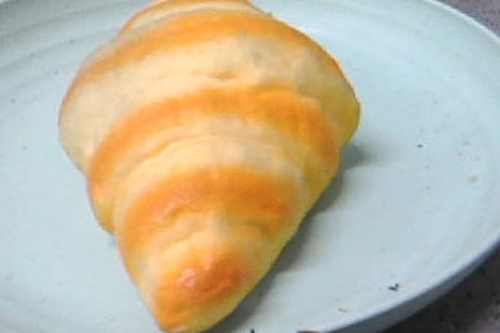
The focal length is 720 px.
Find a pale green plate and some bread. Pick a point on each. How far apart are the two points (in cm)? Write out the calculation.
Pale green plate: at (465, 150), depth ≈ 22.8 cm
Bread: at (206, 150), depth ≈ 17.6 cm
Offset in the image plane ≈ 7.5 cm
Depth offset = 22.8 - 17.6 = 5.2 cm
Distance = sqrt(offset in the image plane^2 + depth offset^2) = sqrt(7.5^2 + 5.2^2) = 9.1 cm
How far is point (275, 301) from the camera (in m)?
0.186
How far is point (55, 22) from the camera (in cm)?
27.7
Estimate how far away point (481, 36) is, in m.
0.244
